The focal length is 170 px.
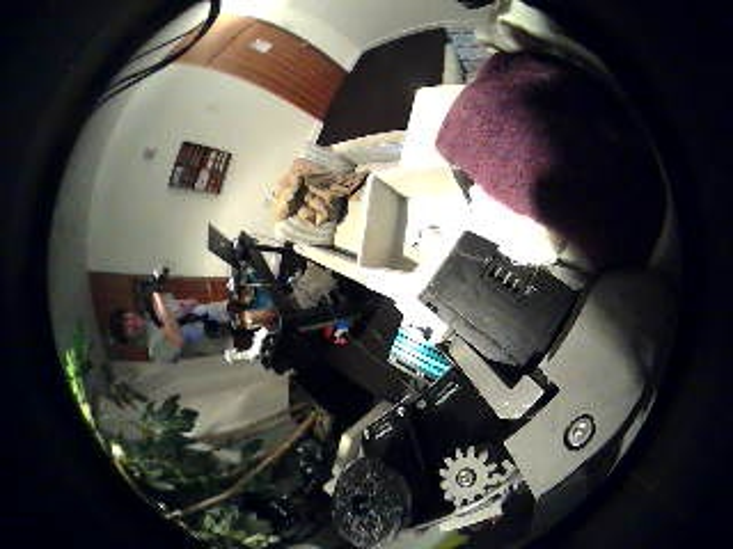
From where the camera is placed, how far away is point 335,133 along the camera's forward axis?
1.969 metres

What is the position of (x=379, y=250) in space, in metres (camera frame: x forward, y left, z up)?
(0.439, -0.040, 0.051)

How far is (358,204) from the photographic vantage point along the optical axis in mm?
1052

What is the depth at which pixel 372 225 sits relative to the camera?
1.317 feet

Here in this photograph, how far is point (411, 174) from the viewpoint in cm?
34.3

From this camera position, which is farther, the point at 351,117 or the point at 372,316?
the point at 351,117

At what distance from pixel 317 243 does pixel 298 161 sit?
536mm

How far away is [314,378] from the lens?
1.368 metres

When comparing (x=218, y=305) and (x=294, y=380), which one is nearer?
(x=218, y=305)

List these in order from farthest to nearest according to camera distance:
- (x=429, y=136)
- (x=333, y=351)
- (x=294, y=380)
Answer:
(x=333, y=351) → (x=294, y=380) → (x=429, y=136)

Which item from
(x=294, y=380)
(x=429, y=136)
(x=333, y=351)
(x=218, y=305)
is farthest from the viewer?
(x=333, y=351)

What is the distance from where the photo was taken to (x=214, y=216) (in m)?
1.682

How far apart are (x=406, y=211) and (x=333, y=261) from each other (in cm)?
53.8

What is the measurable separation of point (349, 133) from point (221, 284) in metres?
2.526

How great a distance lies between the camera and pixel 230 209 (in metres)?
1.809

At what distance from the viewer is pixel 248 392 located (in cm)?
150.0

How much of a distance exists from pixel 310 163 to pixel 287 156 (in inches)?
67.72

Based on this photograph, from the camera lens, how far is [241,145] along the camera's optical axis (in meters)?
1.581

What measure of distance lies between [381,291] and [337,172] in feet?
2.899

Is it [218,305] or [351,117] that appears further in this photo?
[351,117]

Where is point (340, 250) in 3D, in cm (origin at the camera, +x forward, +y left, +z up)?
(112.8, 15.3, 13.2)

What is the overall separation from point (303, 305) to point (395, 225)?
44.98 inches

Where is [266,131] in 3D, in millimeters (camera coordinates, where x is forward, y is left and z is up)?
(1722, 1302, 1881)
